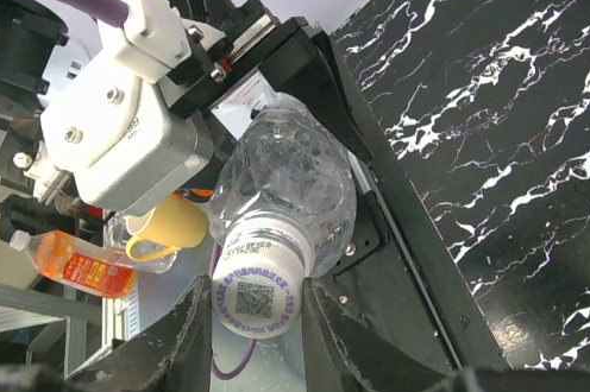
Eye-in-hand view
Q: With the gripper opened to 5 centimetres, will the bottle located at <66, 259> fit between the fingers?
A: No
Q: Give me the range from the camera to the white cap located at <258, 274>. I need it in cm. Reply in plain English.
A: The estimated depth of the white cap located at <258, 274> from the camera is 13.9 centimetres.
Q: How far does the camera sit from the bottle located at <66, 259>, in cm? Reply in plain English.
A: Relative to the camera, the bottle located at <66, 259> sits at a depth of 76.0 centimetres.
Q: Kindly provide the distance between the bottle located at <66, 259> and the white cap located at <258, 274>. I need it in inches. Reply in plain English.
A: The Euclidean distance from the bottle located at <66, 259> to the white cap located at <258, 274> measures 27.6 inches.
